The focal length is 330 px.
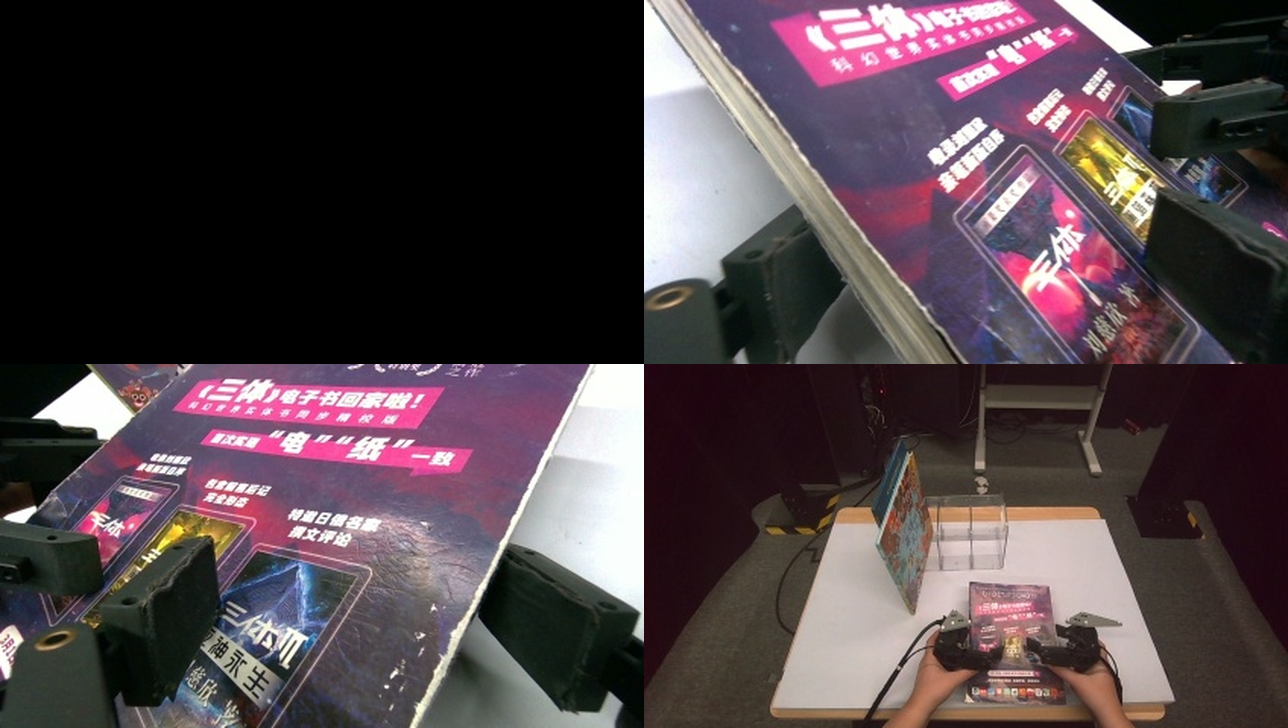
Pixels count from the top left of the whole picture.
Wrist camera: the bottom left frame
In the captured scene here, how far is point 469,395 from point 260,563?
8.2cm

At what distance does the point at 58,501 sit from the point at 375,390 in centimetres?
16.5

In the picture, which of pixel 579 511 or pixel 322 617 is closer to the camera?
pixel 322 617

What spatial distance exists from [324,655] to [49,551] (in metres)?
0.089

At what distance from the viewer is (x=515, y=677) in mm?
103

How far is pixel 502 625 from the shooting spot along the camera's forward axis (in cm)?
8.4

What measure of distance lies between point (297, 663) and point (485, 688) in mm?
65

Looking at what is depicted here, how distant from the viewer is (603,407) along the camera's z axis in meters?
0.151

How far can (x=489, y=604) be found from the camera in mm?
88

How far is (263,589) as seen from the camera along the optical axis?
0.293ft

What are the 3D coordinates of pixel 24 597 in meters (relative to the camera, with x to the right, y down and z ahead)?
(-0.124, 0.021, 0.138)

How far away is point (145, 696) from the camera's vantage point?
0.066 meters

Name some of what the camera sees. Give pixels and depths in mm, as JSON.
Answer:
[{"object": "cover", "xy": [342, 516], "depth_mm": 93}]

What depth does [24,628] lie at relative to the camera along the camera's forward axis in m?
0.115

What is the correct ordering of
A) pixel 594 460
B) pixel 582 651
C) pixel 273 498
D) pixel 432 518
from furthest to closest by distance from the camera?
pixel 594 460, pixel 273 498, pixel 432 518, pixel 582 651

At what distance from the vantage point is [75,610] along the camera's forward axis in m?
0.110

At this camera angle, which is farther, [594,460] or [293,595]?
[594,460]

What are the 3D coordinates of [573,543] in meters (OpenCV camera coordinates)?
(0.092, -0.001, 0.120)
